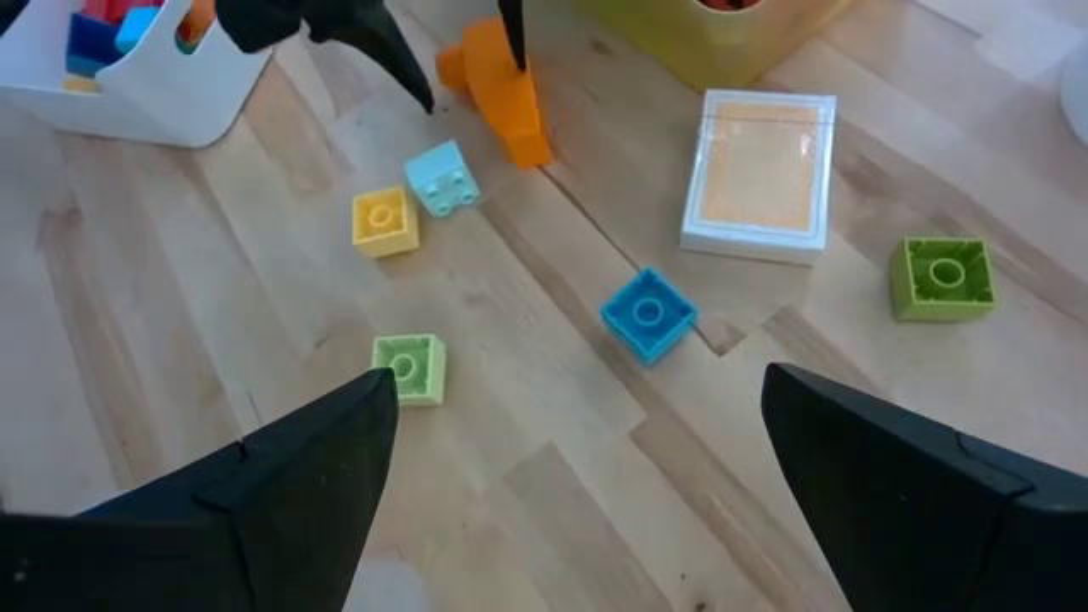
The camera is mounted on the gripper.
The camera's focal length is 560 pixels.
width of the pale blue block at pixel (439, 177) in scene: 0.03 m.
the yellow block at pixel (383, 211)-the green block at pixel (942, 279) closer to camera: The green block.
the yellow block at pixel (383, 211) span across: 0.04 m.
the yellow block at pixel (383, 211) to the orange block at pixel (500, 85) dist: 0.10 m.
